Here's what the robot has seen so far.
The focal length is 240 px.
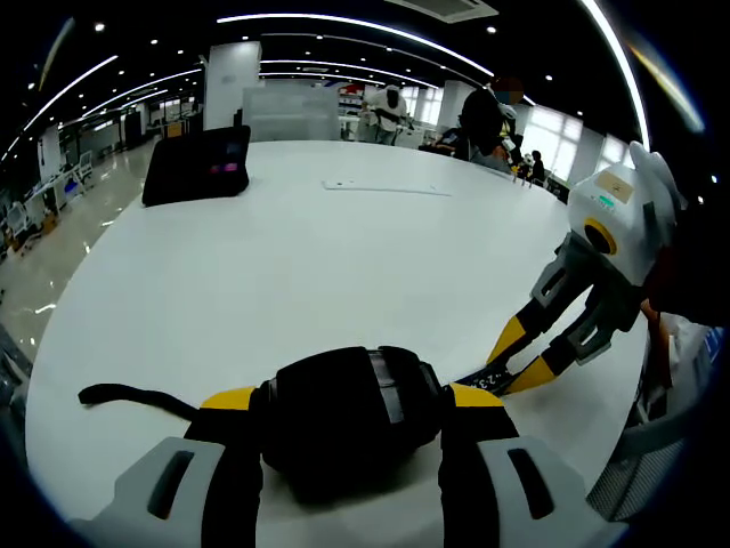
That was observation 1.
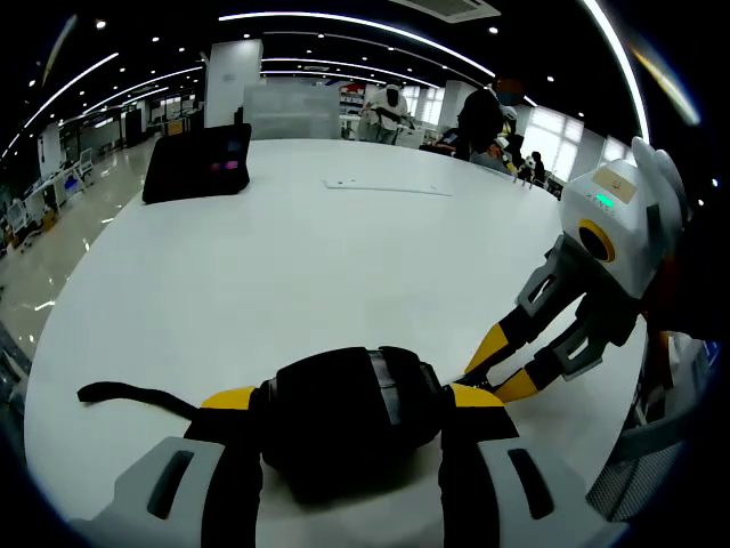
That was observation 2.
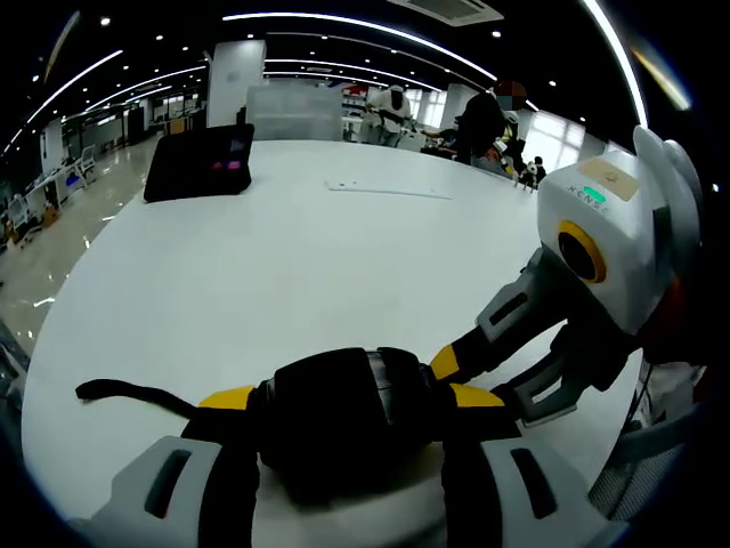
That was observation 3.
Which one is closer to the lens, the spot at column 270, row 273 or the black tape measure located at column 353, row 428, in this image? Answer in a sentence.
Of the spot at column 270, row 273 and the black tape measure located at column 353, row 428, nearest the camera position is the black tape measure located at column 353, row 428.
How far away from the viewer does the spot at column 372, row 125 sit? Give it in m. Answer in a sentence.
The distance between the lens and the spot at column 372, row 125 is 2.46 m.
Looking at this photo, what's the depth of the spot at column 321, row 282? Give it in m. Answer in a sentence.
Looking through the camera, the spot at column 321, row 282 is about 0.24 m away.
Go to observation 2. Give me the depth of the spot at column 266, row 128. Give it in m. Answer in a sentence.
Relative to the camera, the spot at column 266, row 128 sits at a depth of 0.84 m.
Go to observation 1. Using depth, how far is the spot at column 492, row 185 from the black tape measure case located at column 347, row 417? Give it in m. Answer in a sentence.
A string stretched from the spot at column 492, row 185 to the black tape measure case located at column 347, row 417 would measure 0.98 m.
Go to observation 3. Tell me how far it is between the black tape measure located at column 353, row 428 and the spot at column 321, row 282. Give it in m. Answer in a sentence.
Measured in 3D, the distance from the black tape measure located at column 353, row 428 to the spot at column 321, row 282 is 0.18 m.
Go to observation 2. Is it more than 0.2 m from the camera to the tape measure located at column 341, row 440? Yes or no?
no
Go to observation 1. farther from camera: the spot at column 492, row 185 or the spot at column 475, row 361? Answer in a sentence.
From the camera's viewpoint, the farther of the spot at column 492, row 185 and the spot at column 475, row 361 is the spot at column 492, row 185.
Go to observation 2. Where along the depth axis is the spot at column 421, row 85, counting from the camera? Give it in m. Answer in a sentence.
The depth of the spot at column 421, row 85 is 4.93 m.
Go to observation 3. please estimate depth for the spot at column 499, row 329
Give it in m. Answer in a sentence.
The range from the camera to the spot at column 499, row 329 is 0.12 m.
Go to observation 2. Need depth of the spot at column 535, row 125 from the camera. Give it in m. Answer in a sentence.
As far as I can tell, the spot at column 535, row 125 is 3.82 m from the camera.
